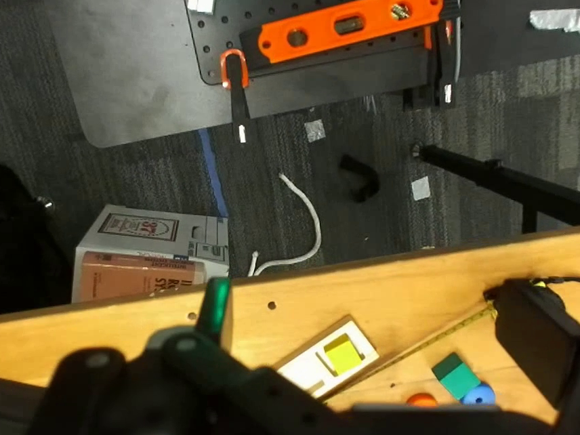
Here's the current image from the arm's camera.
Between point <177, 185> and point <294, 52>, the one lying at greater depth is point <177, 185>.
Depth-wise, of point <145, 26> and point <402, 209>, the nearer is point <145, 26>.
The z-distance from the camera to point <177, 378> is 0.105 m.
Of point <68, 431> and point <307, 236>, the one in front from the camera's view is point <68, 431>.
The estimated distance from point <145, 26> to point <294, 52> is 0.167 m.
